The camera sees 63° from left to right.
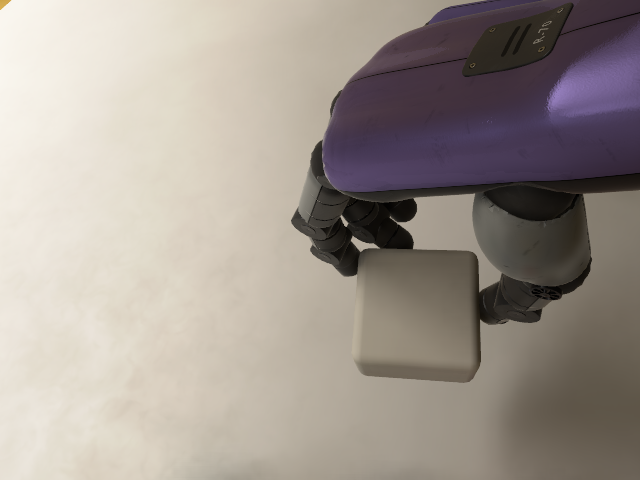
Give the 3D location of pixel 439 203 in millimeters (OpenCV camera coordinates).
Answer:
(147, -45, 645)

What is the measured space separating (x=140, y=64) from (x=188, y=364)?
51.9 cm

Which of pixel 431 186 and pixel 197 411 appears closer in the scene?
pixel 431 186

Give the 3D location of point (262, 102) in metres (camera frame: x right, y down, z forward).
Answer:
(-0.084, -0.202, 0.770)

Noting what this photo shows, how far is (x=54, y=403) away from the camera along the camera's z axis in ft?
1.928

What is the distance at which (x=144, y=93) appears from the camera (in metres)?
0.815

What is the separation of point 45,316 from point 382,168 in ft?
1.826

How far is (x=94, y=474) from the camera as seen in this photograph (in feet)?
1.783

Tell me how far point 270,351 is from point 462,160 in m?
0.412

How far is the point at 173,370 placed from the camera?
1.926 feet

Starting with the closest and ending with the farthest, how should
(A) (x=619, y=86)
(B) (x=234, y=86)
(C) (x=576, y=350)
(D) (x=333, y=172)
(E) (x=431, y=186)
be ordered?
(A) (x=619, y=86) < (E) (x=431, y=186) < (D) (x=333, y=172) < (C) (x=576, y=350) < (B) (x=234, y=86)

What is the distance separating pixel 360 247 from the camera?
0.630m

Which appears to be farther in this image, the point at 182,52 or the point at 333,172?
the point at 182,52

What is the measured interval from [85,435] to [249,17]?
0.669 metres

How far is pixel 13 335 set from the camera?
637mm

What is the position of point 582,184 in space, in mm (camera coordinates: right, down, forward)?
(100, -21, 200)

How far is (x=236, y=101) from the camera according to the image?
0.778 meters

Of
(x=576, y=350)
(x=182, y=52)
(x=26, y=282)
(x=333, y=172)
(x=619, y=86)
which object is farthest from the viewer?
(x=182, y=52)

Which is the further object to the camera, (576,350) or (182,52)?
(182,52)

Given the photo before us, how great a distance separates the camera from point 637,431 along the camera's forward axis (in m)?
0.493

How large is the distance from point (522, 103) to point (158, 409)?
0.505 metres

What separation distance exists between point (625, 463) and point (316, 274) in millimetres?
357

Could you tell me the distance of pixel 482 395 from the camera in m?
0.528
